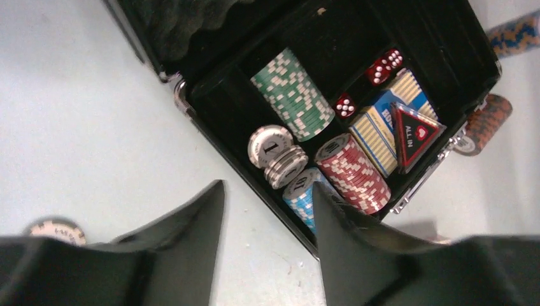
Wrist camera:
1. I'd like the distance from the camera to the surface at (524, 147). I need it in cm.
37.9
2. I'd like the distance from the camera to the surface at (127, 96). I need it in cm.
21.6
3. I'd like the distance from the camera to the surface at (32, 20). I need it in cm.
19.4
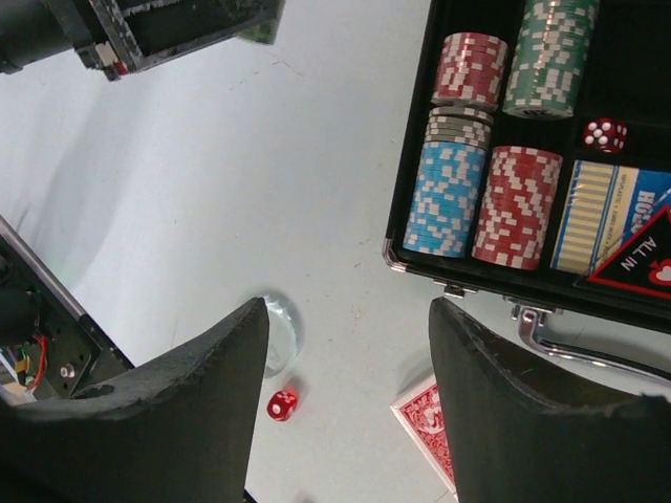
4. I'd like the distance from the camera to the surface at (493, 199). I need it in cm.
26.1
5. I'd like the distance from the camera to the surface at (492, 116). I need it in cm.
27.3
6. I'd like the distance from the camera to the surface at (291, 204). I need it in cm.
36.3
